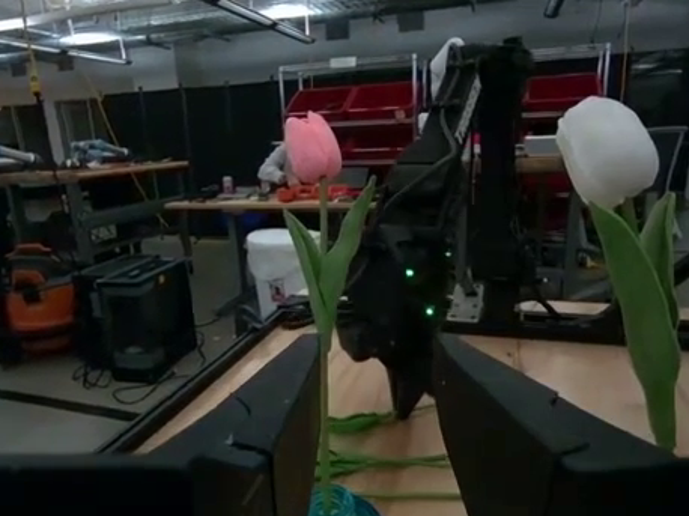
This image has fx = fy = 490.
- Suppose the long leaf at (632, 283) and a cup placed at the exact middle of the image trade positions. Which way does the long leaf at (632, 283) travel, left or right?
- Left
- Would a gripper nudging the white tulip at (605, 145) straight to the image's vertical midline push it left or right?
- Left
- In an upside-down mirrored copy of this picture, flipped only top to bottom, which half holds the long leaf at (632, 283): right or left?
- Right
